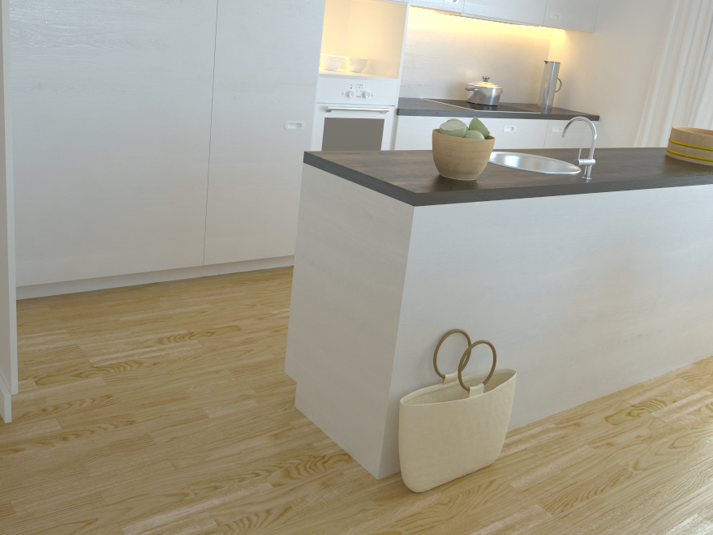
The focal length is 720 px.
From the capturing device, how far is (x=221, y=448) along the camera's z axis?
2.41m

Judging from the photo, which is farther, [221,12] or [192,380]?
[221,12]

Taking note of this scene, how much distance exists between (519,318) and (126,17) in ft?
6.99

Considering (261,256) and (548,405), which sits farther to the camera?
(261,256)

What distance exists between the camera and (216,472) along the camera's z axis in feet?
7.53

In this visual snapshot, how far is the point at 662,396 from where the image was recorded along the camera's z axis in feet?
10.2

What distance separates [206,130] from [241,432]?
165 centimetres

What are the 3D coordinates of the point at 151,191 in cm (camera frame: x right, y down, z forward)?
(-99, -37, 348)

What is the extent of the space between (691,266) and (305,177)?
6.04 ft

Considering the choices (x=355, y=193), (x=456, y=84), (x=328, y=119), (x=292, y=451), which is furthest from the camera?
(x=456, y=84)

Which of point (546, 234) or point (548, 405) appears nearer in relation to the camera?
point (546, 234)

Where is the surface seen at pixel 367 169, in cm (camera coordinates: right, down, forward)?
(3, -32, 230)

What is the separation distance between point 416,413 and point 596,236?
3.36 feet

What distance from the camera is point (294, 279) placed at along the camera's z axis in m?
2.63

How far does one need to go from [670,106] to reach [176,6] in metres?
3.37

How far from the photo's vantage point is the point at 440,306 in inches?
88.8

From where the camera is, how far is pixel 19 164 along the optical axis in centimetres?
309

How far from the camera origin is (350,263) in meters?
2.34

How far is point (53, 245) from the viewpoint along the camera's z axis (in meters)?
3.29

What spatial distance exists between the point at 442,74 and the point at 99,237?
110 inches

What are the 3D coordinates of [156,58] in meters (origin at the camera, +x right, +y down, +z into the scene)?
(-0.92, -0.96, 3.28)

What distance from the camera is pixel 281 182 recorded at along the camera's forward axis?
3.90m

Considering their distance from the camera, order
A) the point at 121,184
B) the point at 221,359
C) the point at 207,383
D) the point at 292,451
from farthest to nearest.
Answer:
1. the point at 121,184
2. the point at 221,359
3. the point at 207,383
4. the point at 292,451
